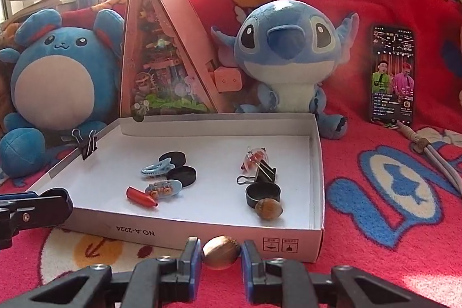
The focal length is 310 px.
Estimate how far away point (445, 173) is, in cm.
28.1
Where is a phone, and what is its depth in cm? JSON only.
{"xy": [393, 45], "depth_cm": 39.1}
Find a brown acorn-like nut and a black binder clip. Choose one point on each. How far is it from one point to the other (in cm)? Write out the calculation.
Brown acorn-like nut: pixel (268, 207), depth ~ 25.9 cm
Black binder clip: pixel (86, 145), depth ~ 37.6 cm
Gap across the image ~ 22.9 cm
Depth gap = 37.6 - 25.9 = 11.7 cm
Distance = sqrt(gap across the image**2 + depth gap**2) = sqrt(22.9**2 + 11.7**2) = 25.7 cm
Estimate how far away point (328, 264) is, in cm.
21.6
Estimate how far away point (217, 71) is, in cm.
42.3
